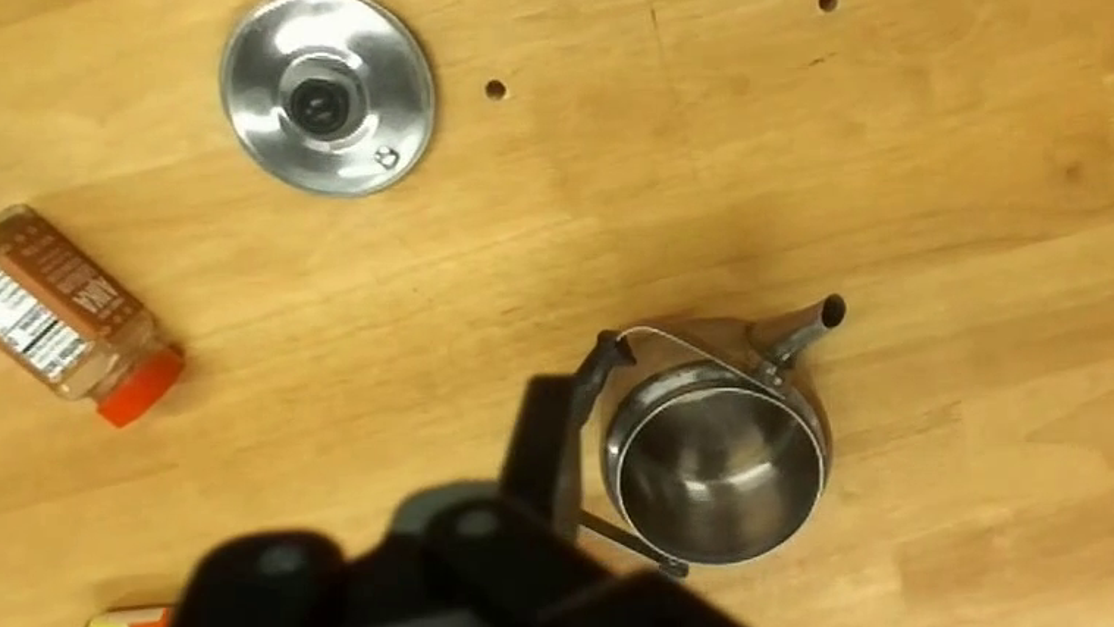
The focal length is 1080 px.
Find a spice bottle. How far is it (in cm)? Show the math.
Pixel: (50, 313)
Edge pixels: (19, 365), (99, 265)
Apparent span = √((99 − 19)² + (365 − 265)²) = 128 px
True span ≈ 5.6 cm
Depth = focal length × true span / apparent span = 1080 × 5.6 / 128 = 47.2 cm
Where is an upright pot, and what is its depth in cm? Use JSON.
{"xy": [718, 472], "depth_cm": 54.5}
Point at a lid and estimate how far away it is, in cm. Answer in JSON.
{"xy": [328, 93], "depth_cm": 47.1}
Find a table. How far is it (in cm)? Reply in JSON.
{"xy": [988, 144], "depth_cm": 52.7}
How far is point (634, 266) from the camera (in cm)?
54.0
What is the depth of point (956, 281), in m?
0.553
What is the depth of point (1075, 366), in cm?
57.5
